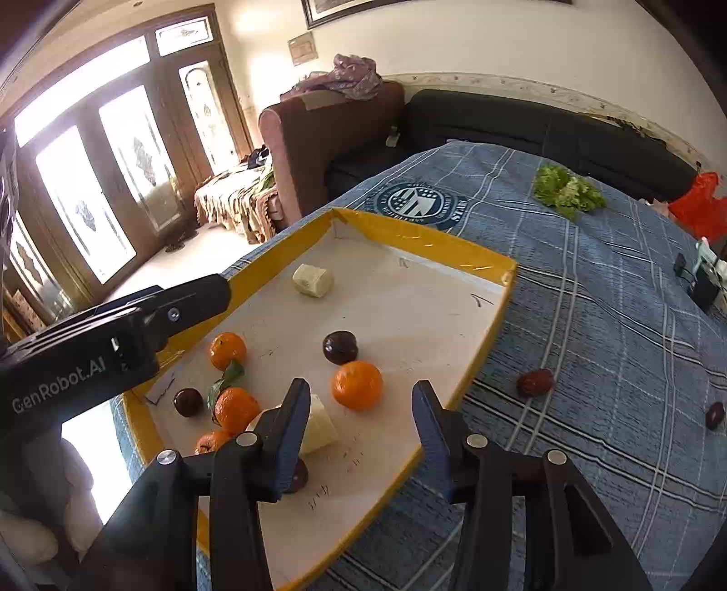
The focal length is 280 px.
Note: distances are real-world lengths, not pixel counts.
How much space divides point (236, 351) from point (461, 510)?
208mm

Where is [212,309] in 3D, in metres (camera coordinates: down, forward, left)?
(-0.002, 0.110, 0.064)

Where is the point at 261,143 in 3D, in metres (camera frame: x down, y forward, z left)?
(-1.929, 2.602, 1.102)

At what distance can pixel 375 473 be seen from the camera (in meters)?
0.159

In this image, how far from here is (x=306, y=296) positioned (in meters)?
0.279

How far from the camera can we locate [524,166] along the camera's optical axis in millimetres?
447

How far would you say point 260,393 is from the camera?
21.1 centimetres

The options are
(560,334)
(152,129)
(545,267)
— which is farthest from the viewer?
(152,129)

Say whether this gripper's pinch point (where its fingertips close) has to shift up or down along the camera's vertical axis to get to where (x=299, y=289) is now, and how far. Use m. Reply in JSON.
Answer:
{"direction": "up", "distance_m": 0.061}

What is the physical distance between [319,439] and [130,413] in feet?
0.551

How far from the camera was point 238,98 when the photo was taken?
7.305 ft

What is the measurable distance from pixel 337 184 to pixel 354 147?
26.4 centimetres

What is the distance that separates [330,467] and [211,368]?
0.471ft

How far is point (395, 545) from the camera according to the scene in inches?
4.95

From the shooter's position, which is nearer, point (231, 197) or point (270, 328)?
point (270, 328)

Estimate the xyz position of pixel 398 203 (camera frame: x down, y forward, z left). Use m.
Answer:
(-0.162, 0.387, -0.057)

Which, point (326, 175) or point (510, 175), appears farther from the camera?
point (326, 175)

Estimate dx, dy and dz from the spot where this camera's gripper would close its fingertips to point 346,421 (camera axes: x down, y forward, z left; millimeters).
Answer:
(39, 58, 10)

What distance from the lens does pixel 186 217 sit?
8.070 ft

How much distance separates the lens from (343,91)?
106.4cm

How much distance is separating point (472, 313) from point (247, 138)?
11.160 ft

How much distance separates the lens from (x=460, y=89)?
1174 mm

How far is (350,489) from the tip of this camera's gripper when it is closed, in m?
0.080

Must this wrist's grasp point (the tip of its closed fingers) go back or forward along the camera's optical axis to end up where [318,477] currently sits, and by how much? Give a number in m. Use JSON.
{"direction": "forward", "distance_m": 0.032}

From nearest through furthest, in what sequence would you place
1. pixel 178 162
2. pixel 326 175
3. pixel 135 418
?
1. pixel 135 418
2. pixel 326 175
3. pixel 178 162

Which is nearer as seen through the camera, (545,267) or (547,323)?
(547,323)

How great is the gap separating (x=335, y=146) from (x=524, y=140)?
3.164 feet
